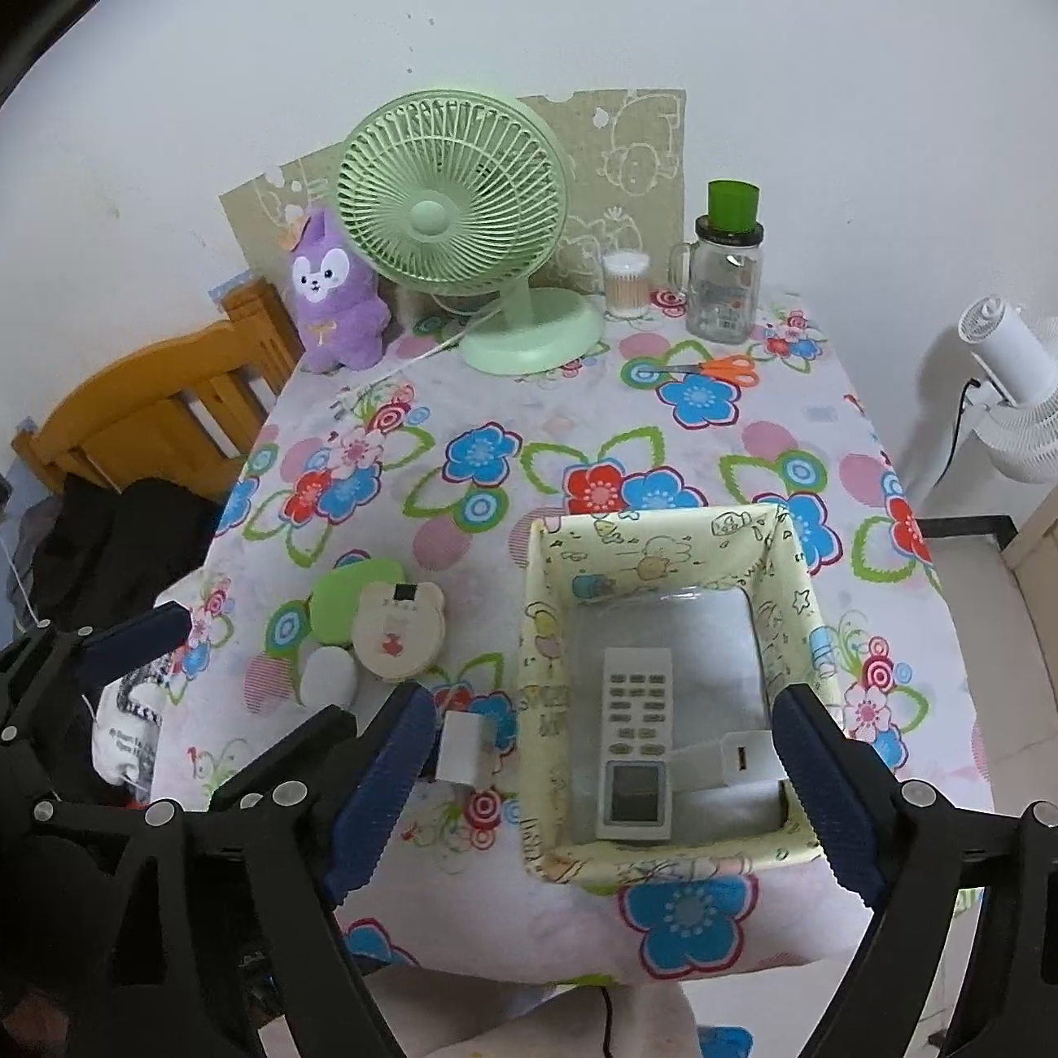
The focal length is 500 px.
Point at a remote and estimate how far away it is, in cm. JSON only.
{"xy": [636, 798], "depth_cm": 26.9}
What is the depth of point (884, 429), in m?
0.838
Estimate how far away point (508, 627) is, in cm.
36.4
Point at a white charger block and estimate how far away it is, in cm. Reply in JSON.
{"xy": [739, 758], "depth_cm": 23.4}
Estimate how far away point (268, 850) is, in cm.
5.6
